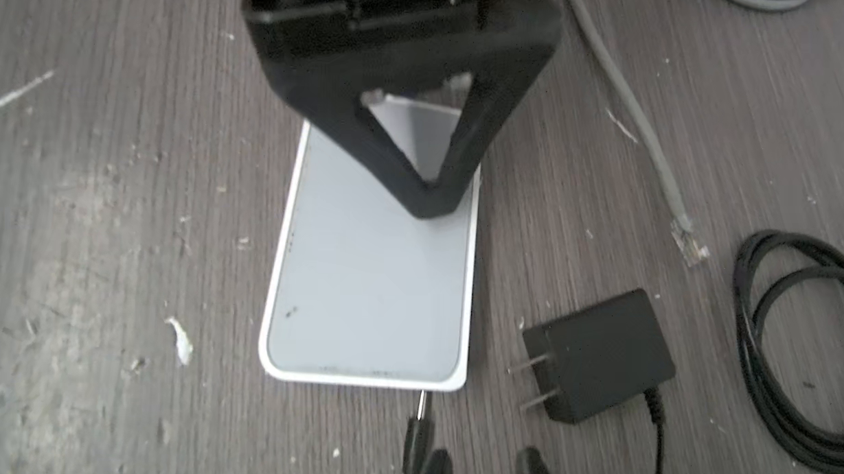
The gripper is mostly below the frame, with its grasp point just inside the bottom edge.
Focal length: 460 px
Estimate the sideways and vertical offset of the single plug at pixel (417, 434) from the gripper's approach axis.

Left 2.4 cm / down 6.2 cm.

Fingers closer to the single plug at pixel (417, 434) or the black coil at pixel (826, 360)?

The single plug.

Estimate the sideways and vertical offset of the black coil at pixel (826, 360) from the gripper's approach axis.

Right 17.9 cm / down 8.8 cm.

